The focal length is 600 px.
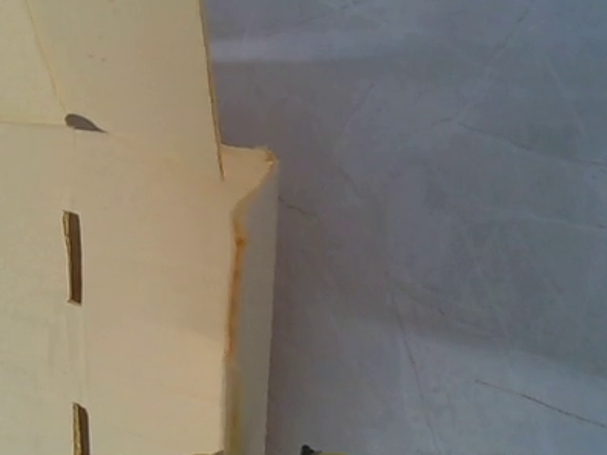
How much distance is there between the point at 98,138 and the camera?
0.116 meters

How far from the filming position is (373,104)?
117mm

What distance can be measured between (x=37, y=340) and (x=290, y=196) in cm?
6.5

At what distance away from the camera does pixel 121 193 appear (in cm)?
11.6

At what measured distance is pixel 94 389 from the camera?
4.92 inches

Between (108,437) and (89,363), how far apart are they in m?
0.017

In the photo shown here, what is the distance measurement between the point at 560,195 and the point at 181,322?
0.073 metres

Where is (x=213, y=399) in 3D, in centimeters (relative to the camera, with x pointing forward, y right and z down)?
(11.7, -1.8, 3.4)

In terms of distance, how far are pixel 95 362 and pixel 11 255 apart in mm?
30

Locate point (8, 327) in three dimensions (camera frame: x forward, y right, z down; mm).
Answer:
(130, -67, 23)

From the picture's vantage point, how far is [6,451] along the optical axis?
13.7cm

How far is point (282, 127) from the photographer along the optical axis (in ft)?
0.400

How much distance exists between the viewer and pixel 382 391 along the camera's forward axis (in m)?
0.120

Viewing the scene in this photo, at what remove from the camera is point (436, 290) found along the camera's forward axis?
11.6cm

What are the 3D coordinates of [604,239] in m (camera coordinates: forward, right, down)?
(0.107, 0.051, 0.002)

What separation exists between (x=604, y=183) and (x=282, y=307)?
0.063 meters

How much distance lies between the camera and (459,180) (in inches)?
4.47

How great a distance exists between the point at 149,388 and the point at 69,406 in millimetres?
23
